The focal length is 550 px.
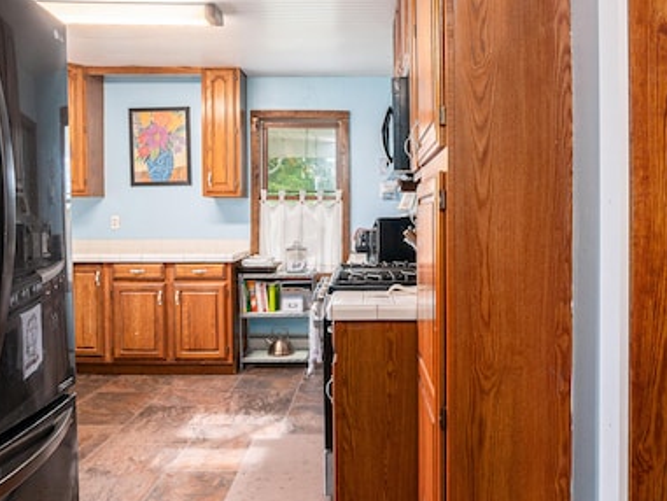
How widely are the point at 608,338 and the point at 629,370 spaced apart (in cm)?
8

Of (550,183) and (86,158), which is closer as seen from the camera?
(550,183)

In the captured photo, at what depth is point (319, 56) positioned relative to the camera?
4107 mm

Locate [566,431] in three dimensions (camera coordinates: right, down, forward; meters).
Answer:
(0.52, 0.41, 1.17)

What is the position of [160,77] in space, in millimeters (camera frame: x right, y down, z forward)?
(-1395, -1431, 4733)

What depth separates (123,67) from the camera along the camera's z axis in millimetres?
4615

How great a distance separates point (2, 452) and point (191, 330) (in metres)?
3.13

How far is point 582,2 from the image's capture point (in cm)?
109

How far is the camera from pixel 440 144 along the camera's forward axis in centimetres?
125

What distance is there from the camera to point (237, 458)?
9.26 ft

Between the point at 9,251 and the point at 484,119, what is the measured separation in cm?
97

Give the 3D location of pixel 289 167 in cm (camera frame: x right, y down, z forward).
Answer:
(-35, -72, 480)

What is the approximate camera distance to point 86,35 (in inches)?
151

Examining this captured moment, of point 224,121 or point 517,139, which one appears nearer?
point 517,139

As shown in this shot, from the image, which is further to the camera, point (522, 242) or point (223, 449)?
point (223, 449)

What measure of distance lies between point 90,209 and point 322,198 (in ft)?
6.30

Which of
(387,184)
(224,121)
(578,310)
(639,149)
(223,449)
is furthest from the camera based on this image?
(224,121)

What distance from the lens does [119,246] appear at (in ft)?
16.1

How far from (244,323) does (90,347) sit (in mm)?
1091

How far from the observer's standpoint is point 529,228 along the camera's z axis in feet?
3.82

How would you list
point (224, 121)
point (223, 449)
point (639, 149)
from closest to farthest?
point (639, 149)
point (223, 449)
point (224, 121)

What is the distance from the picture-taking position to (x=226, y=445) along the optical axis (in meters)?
2.98

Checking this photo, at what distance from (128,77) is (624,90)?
15.0ft
